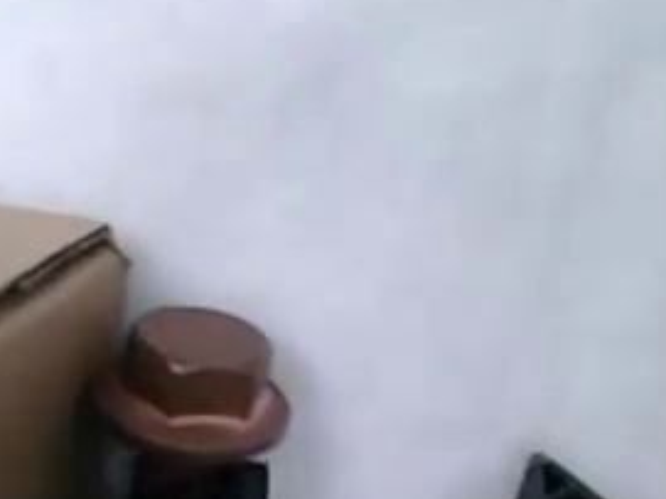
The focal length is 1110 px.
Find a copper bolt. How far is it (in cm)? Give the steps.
Position in the image: (195, 382)
Opposite edges: (94, 385), (276, 385)
Apparent size = 276 − 94 = 182 px
Actual size ≈ 2.0 cm
Depth = focal length × actual size / apparent size = 1110 × 2.0 / 182 = 12.2 cm
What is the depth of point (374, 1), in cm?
11.9
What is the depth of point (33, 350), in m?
0.111
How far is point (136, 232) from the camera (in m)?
0.130
